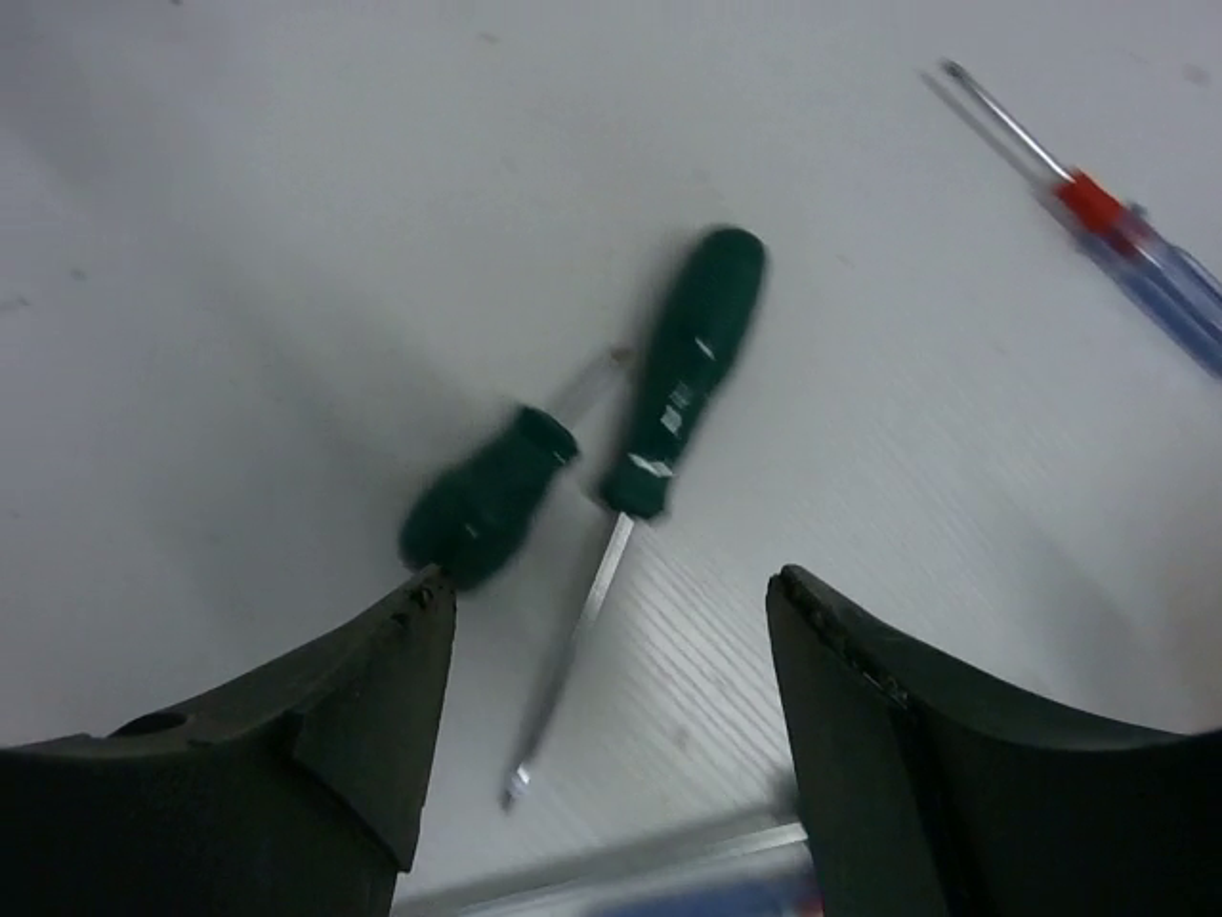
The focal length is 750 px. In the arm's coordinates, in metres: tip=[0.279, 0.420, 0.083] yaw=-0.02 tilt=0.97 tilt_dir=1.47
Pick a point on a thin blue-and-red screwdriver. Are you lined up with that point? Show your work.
Thin blue-and-red screwdriver: at (1127, 239)
Going straight down, the gripper lands at: (577, 573)
Gap right in the image ≈ 0.198 m
Gap up in the image ≈ 0.117 m
Image right, in the arm's axes = (cos(yaw), sin(yaw)) = (cos(-0.02), sin(-0.02)) = (1.000, -0.020)
Image up, in the arm's axes = (-sin(yaw), cos(yaw)) = (0.020, 1.000)
Move = gap right · image right + gap up · image up = 0.198 · (1.000, -0.020) + 0.117 · (0.020, 1.000) = (0.200, 0.113) m
New position = tip + move = (0.279, 0.420) + (0.200, 0.113) = (0.479, 0.533) m
Distance to move = √(0.200² + 0.113²) = 0.230 m
Lined up (within 0.02 m)? 0.230 ≥ 0.02, so no
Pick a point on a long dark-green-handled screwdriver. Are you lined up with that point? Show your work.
Long dark-green-handled screwdriver: at (680, 375)
Going straight down, the gripper lands at: (577, 573)
Gap right in the image ≈ 0.029 m
Gap up in the image ≈ 0.058 m
Image right, in the arm's axes = (cos(yaw), sin(yaw)) = (cos(-0.02), sin(-0.02)) = (1.000, -0.020)
Image up, in the arm's axes = (-sin(yaw), cos(yaw)) = (0.020, 1.000)
Move = gap right · image right + gap up · image up = 0.029 · (1.000, -0.020) + 0.058 · (0.020, 1.000) = (0.030, 0.057) m
New position = tip + move = (0.279, 0.420) + (0.030, 0.057) = (0.309, 0.477) m
Distance to move = √(0.030² + 0.057²) = 0.064 m
Lined up (within 0.02 m)? 0.064 ≥ 0.02, so no
